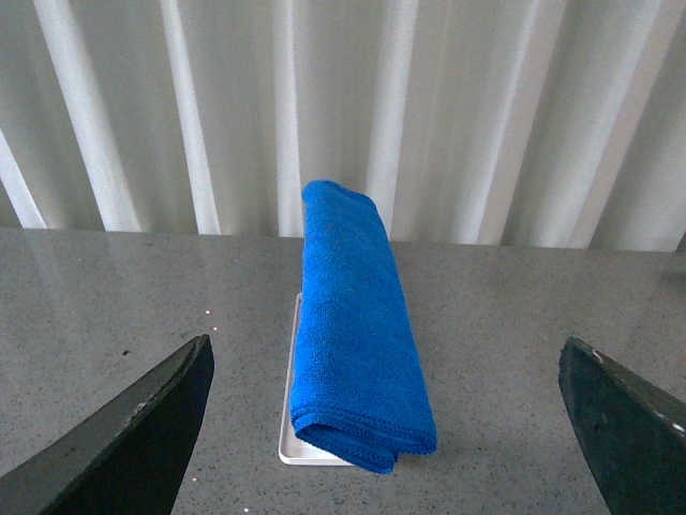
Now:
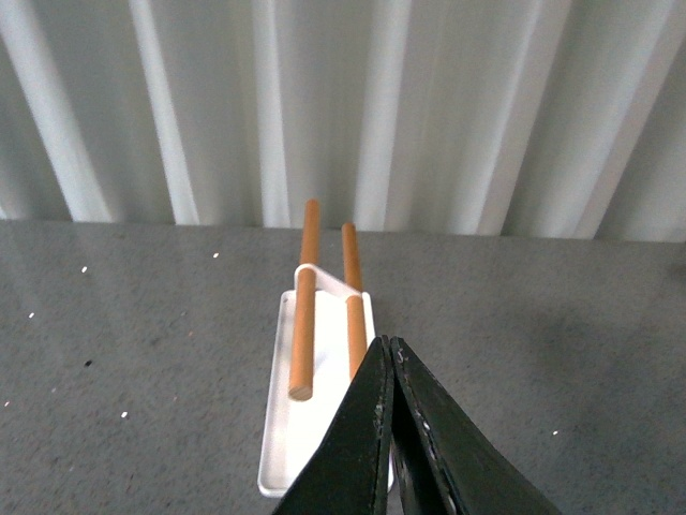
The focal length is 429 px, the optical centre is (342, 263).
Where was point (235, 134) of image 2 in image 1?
[254, 151]
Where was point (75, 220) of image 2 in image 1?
[108, 230]
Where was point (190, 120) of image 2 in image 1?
[215, 139]
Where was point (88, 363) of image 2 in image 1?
[125, 352]
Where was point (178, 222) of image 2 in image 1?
[201, 232]
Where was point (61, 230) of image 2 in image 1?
[96, 238]
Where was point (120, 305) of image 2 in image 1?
[151, 303]
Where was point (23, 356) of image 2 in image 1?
[68, 346]
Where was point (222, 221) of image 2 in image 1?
[241, 231]
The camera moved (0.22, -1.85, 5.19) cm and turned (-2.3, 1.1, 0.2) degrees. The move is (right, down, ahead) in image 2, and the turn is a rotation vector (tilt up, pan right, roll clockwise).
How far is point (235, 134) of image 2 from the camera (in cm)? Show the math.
In image 1: (254, 151)
Lens distortion: small
With the camera's turn undone = (254, 151) rotated by (2.3, -1.1, -0.2) degrees = (244, 132)
Parallax in x = 244 − 235 = 9 px, too small to triangulate
Depth by eye ≈ 62.5 cm
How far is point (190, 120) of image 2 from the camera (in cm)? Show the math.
In image 1: (215, 139)
Lens distortion: small
With the camera's turn undone = (215, 139) rotated by (2.3, -1.1, -0.2) degrees = (204, 120)
Parallax in x = 204 − 190 = 14 px
Pixels from centre = 204 − 342 = -138 px
Depth = (focal length × move right − pixels from centre × move ahead) ÷ parallax = (429 × 0.22 − (-138) × 5.19) ÷ 14 = (94.38 − (-716.22)) ÷ 14 = 810.6 ÷ 14 = 57.9 cm
